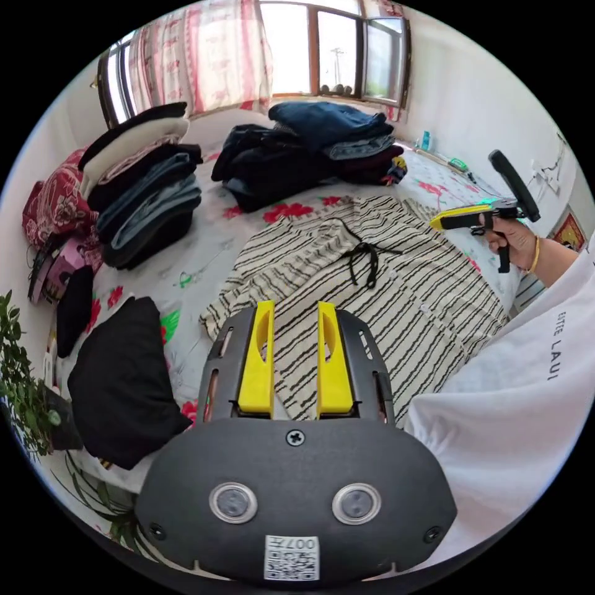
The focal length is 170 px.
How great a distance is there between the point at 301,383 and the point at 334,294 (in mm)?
176

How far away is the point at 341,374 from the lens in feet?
0.24

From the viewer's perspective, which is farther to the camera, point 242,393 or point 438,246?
point 438,246

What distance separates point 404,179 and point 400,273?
0.69 meters

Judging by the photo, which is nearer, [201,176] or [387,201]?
[387,201]

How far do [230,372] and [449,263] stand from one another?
571 millimetres

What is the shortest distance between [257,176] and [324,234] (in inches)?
11.31

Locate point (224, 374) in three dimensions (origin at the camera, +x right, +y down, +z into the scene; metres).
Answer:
(-0.034, 0.032, 0.070)

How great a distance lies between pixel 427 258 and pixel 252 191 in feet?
1.81

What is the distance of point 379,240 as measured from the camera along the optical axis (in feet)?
1.29

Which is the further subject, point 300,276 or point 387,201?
point 387,201

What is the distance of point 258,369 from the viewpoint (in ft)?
0.24

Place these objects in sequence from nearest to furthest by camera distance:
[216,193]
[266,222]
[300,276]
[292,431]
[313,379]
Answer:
[292,431], [313,379], [300,276], [266,222], [216,193]

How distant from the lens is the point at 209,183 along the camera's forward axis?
68.5 cm

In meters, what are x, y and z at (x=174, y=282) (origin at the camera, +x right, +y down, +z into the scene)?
(-0.327, -0.053, 0.387)

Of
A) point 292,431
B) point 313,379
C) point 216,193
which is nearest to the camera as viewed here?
point 292,431

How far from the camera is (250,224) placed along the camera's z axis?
0.48m

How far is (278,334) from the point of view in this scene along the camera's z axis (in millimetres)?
301

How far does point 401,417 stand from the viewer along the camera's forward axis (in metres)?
0.22

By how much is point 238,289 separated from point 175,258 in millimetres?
272

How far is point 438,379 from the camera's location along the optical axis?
0.24 m

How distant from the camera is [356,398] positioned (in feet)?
0.21

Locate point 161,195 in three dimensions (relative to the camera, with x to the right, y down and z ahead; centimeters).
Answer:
(-38.3, -29.7, 33.7)
